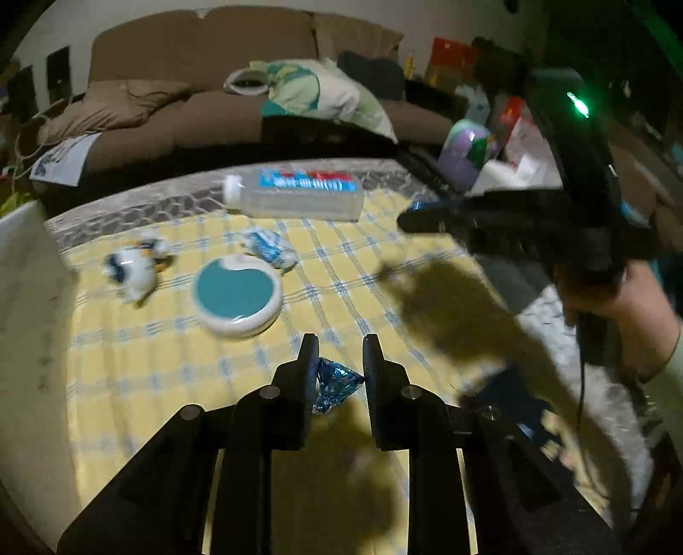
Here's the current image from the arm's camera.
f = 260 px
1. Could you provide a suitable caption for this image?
A gripper grasps a shiny blue item over a checked cloth in a living room.
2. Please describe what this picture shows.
Black gripper jaws hold a small, shiny blue object above a yellow checked cloth bearing a clear bottle, a round teal and white item and other small objects, while a hand holds a second black device at the right and a brown sofa stands in the background.
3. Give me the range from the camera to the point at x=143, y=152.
22.1 inches
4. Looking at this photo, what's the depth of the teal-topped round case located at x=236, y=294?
7.6 inches
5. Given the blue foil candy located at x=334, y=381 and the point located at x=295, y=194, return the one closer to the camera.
The blue foil candy
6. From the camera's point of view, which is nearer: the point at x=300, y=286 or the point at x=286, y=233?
The point at x=300, y=286
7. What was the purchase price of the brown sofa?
The price of the sofa cannot be determined from the photo.
